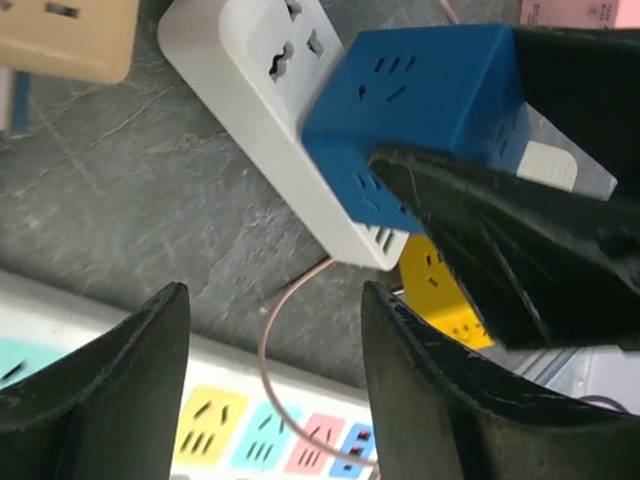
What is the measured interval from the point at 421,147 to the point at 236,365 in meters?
0.123

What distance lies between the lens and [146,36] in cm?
19.1

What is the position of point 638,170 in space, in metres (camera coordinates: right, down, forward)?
(0.118, -0.026, 0.213)

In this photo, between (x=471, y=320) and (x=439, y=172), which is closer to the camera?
(x=439, y=172)

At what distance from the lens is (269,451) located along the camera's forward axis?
268mm

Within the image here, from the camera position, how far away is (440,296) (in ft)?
1.016

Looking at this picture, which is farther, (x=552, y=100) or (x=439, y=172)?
(x=552, y=100)

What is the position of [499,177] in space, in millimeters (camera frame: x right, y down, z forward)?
(51, -18, 160)

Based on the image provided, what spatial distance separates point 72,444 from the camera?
0.063m

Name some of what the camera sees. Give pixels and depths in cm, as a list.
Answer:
- plug (420,94): 18.7 cm
- strip (266,30): 18.5 cm

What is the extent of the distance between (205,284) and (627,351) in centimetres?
16.4

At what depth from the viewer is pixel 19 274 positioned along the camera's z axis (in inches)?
7.27

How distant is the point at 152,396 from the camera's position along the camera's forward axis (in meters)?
0.101

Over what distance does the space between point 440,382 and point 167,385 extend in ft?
0.193

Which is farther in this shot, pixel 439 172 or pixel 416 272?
pixel 416 272

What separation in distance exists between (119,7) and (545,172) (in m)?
0.320

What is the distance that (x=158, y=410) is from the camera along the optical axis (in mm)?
106

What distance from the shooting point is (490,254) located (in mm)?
177
